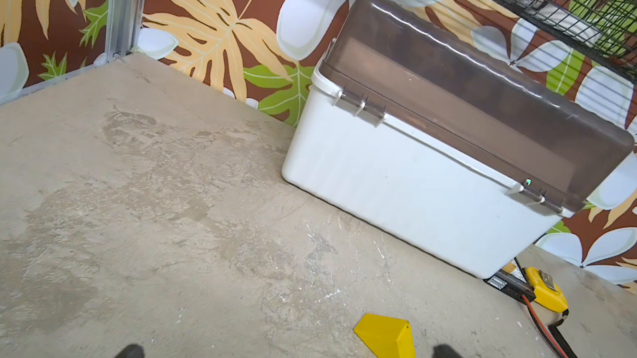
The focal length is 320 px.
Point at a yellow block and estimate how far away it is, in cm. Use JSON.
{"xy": [386, 334], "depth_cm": 27.0}
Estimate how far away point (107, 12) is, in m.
0.514
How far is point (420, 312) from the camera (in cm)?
33.9
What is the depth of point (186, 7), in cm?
52.9
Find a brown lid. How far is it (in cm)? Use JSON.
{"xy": [395, 59], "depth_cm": 32.1}
